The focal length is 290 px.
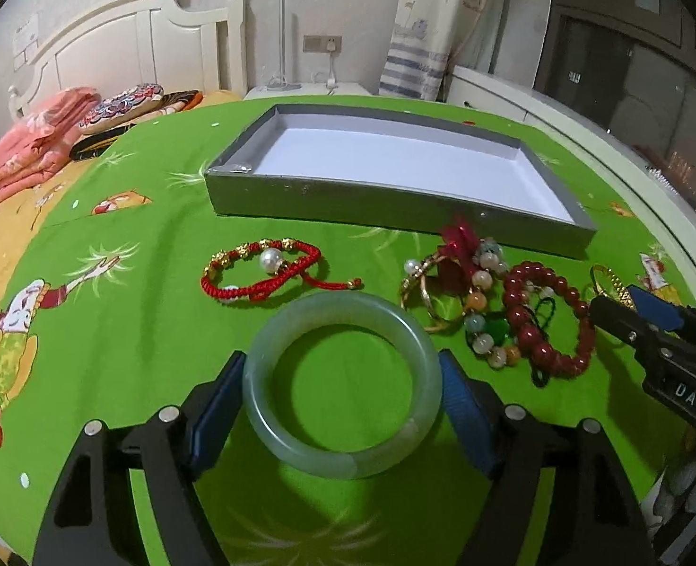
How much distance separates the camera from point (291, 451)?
0.281ft

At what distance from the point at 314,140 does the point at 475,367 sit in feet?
0.834

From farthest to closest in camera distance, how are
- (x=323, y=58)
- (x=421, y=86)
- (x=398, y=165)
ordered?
(x=323, y=58) > (x=421, y=86) > (x=398, y=165)

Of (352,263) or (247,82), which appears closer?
(352,263)

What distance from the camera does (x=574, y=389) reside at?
120mm

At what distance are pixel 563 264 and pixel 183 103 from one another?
4.157 feet

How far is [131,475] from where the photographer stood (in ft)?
0.262

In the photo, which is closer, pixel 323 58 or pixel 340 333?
pixel 340 333

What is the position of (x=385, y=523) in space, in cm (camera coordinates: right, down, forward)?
(1.5, 9.2, 8.3)

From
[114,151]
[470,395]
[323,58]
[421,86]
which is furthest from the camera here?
[323,58]

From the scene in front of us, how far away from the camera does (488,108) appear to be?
0.639m

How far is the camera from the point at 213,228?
0.180 metres

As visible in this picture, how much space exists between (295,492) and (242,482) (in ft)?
0.070

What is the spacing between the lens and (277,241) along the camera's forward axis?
16.7 centimetres

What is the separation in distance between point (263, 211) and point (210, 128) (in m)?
0.228

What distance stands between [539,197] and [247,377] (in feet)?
0.986

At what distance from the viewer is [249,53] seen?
38.38 inches

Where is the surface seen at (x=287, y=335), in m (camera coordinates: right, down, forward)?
(-0.025, 0.022, 0.117)

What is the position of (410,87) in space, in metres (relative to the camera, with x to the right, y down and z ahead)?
(0.241, -0.744, 0.920)

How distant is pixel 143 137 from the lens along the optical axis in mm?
306

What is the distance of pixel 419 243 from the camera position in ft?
0.598

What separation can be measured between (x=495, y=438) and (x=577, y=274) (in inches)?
7.52

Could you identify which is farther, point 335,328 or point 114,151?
point 114,151
